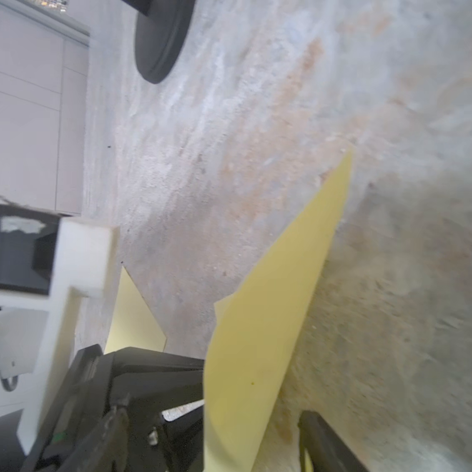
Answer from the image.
Prompt: The yellow paper at (136, 330) right of the gripper? Answer yes or no.
Response: No.

Prompt: How far must you still advance to be level with the yellow paper at (136, 330)?
Response: Close to 19.7 centimetres.

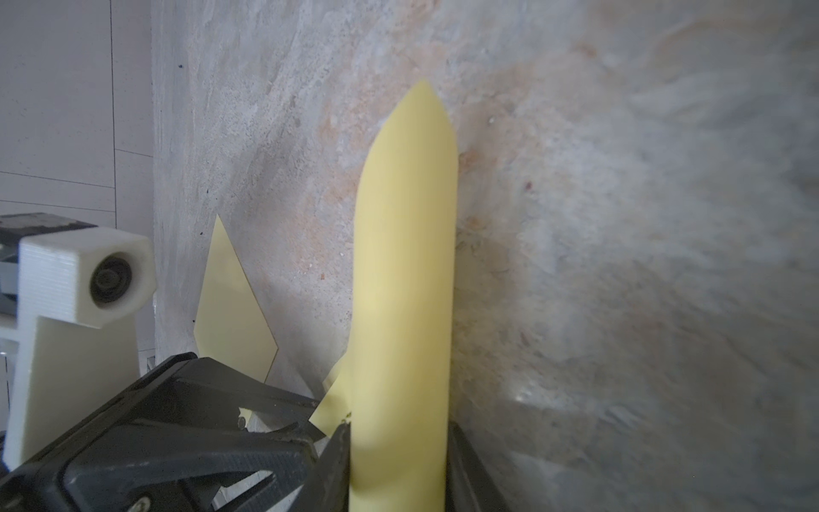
Prompt: The paper at (231, 331) right of the gripper? Answer yes or no.
Response: No.

Prompt: How far must you still advance to be level with the paper at (231, 331)?
Response: Close to 13.0 centimetres.

